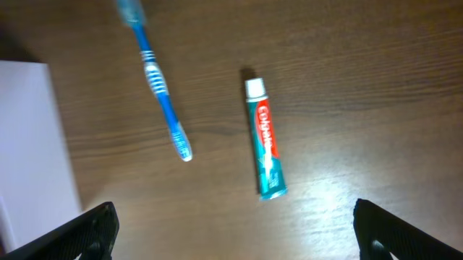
How distant is the toothpaste tube at pixel (272, 186) from the toothbrush at pixel (179, 136) in cm? Roughly is fine. Leave out the unit.
=> 12
camera to the toothbrush at pixel (179, 136) distance pls
Use cm. Roughly is fine. Leave out the unit.
=> 27
What distance separates the toothpaste tube at pixel (272, 186) from the camera in cm? Roughly is fine. Leave out the unit.
=> 28
